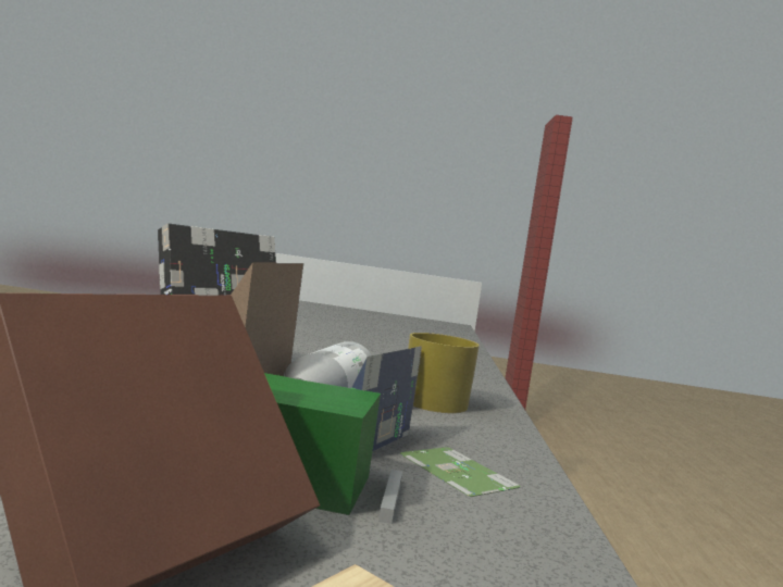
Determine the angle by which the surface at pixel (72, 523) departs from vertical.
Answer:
42°
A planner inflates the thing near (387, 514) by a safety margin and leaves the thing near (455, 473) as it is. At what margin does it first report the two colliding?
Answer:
0.036 m
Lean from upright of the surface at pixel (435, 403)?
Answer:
3°
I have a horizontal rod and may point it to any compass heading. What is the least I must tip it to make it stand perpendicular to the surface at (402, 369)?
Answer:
0°
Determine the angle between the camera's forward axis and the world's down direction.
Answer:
85°
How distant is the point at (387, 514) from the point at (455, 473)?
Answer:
0.110 m
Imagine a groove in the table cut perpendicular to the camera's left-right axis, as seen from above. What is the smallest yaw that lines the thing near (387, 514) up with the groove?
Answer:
5°
